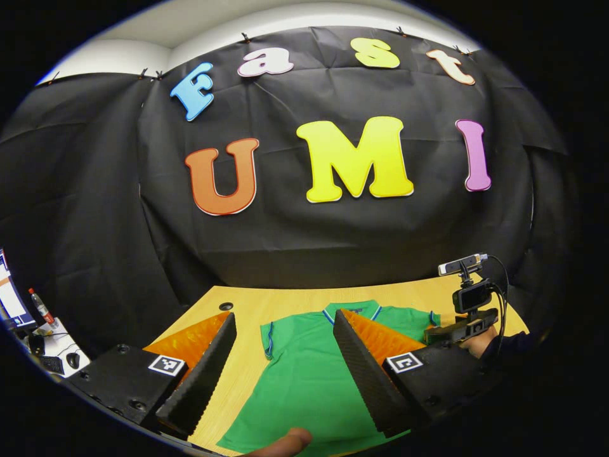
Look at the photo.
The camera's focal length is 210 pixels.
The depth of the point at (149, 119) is 0.601 m.
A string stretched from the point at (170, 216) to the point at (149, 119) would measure 0.564 m.
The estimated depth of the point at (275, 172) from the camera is 0.641 m.
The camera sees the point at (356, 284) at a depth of 0.680 m.
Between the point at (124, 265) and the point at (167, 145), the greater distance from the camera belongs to the point at (167, 145).
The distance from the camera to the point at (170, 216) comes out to 0.693 m.
